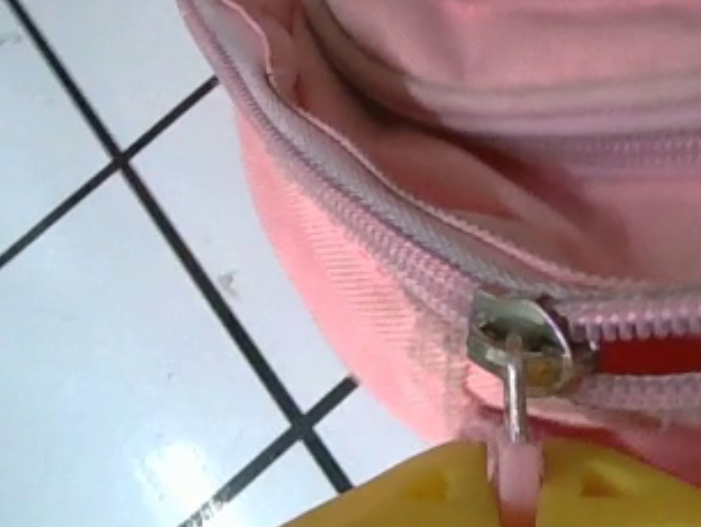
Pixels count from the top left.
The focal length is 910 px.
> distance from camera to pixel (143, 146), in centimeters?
about 27.3cm
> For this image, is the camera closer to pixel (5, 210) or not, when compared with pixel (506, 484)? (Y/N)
N
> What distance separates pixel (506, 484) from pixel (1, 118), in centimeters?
about 25.6cm
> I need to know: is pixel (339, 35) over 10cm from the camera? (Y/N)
Y
